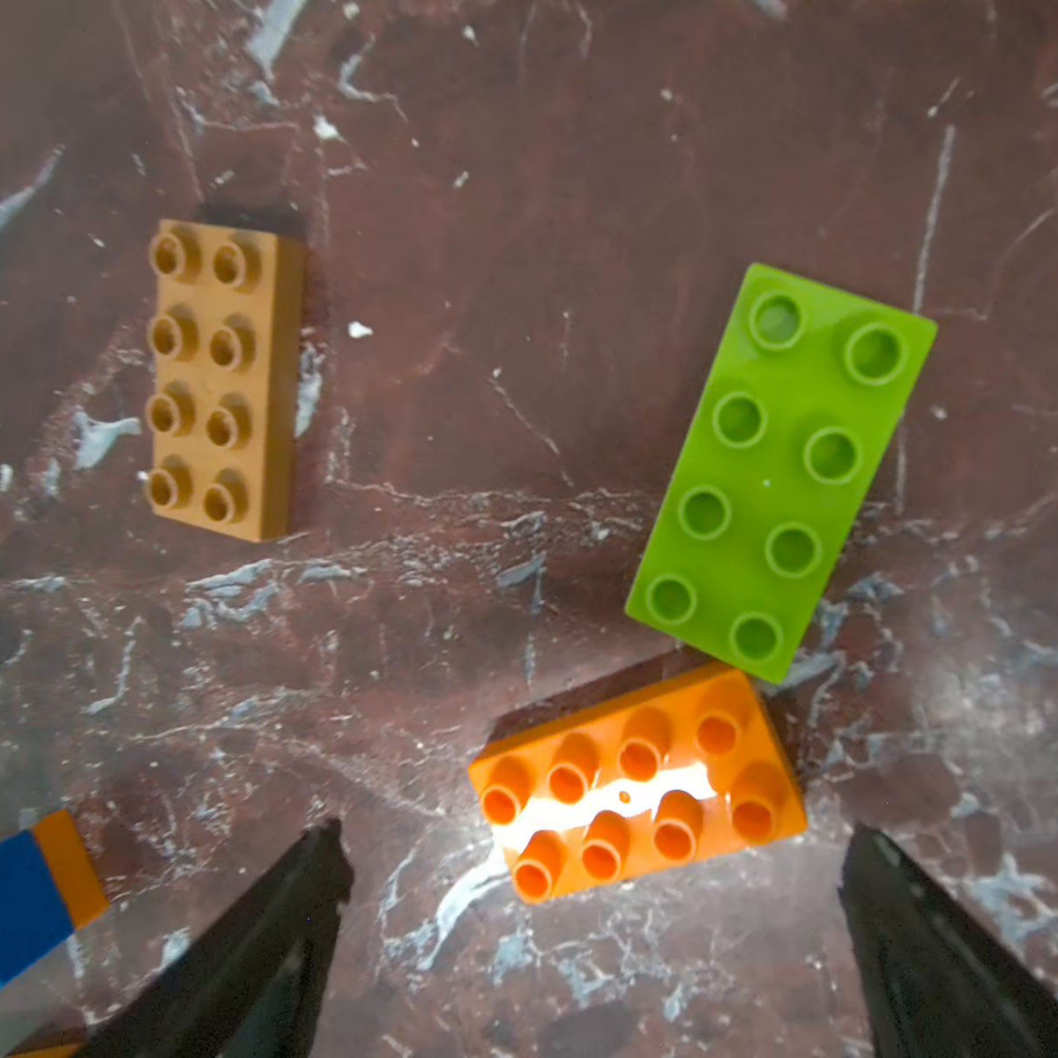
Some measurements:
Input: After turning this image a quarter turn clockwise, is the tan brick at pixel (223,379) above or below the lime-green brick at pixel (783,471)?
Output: above
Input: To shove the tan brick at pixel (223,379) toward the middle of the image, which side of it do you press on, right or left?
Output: left
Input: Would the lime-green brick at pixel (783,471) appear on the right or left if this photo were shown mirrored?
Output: left
